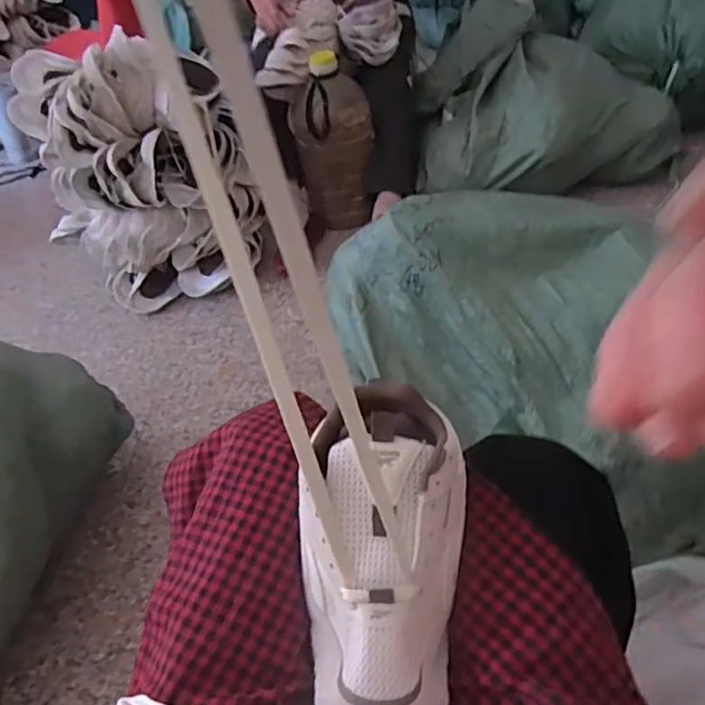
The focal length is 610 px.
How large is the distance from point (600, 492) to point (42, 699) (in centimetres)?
73.5

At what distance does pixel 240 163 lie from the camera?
1.307 meters

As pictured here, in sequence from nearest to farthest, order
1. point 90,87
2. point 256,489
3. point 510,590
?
point 510,590 < point 256,489 < point 90,87

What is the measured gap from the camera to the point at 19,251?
157.1cm

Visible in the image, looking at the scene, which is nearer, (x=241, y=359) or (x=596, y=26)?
(x=241, y=359)

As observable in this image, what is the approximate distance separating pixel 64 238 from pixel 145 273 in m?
0.219

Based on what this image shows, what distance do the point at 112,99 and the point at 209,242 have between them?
1.148ft

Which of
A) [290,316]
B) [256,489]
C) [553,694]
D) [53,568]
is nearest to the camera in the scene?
[553,694]

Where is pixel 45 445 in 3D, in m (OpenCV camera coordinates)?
(-0.393, 0.120, 0.776)

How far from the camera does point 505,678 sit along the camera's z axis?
0.357m

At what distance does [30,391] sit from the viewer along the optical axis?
77.5 cm

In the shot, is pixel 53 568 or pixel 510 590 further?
pixel 53 568

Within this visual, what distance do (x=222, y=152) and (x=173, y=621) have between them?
1.032 m

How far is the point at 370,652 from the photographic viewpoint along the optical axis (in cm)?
36.1

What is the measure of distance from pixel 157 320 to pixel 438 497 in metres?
1.105

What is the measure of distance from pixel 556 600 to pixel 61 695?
2.281 ft

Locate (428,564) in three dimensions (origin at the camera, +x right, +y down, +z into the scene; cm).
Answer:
(4.8, 13.3, 38.1)

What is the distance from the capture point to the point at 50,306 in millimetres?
1420

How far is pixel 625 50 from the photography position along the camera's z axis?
1.744 meters

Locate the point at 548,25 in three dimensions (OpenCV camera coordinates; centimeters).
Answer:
(77.4, -129.0, 239.3)

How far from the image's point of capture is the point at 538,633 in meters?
0.372

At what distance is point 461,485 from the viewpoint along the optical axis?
16.69 inches

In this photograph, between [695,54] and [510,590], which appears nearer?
[510,590]
